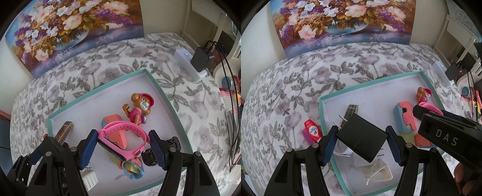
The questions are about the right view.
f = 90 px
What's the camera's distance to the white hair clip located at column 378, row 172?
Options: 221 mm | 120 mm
120 mm
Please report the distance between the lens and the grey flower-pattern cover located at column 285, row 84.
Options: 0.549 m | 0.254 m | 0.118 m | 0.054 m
0.254 m
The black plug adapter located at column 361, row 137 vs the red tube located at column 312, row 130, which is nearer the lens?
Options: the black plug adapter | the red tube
the black plug adapter
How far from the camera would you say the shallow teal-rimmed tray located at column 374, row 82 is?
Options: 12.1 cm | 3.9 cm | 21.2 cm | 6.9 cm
21.2 cm
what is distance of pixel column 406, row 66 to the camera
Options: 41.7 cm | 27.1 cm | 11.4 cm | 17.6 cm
27.1 cm
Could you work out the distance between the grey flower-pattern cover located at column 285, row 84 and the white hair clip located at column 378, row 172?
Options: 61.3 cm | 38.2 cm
38.2 cm
